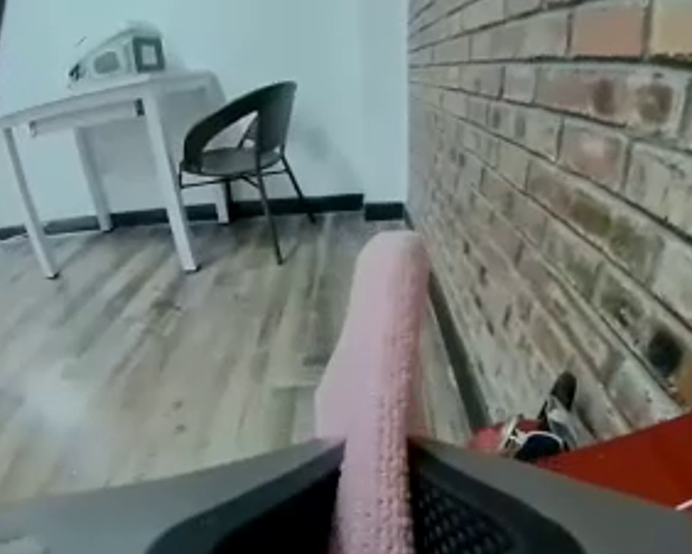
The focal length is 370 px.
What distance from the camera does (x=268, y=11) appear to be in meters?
1.41

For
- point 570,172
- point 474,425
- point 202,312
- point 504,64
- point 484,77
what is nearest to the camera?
point 570,172

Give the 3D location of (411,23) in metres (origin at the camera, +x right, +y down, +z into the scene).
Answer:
(0.236, -0.978, 1.233)

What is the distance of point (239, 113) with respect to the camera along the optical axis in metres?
1.21

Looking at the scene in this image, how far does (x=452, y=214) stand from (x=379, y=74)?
928mm

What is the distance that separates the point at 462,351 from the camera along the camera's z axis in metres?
0.85

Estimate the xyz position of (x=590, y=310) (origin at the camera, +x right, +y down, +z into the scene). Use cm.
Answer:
(24.7, 3.6, 33.1)

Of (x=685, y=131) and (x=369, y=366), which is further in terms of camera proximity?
(x=685, y=131)

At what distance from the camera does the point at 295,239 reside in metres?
1.69

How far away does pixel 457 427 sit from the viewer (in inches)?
30.50

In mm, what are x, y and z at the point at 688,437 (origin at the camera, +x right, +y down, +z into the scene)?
(156, 77, 123)

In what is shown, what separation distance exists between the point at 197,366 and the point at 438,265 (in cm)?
75.4

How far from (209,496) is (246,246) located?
5.410ft

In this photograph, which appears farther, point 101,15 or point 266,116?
point 101,15

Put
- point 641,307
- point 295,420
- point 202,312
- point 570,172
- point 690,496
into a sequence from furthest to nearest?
point 202,312 → point 295,420 → point 570,172 → point 641,307 → point 690,496

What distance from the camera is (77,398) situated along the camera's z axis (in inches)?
35.13

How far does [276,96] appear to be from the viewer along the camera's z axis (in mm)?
1279

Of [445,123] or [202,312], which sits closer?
[445,123]

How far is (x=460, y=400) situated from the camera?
83.5 cm

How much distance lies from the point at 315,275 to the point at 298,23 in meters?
1.12

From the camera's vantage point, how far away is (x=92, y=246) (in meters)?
1.80

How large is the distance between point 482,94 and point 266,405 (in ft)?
2.67

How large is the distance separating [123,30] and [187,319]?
1140mm
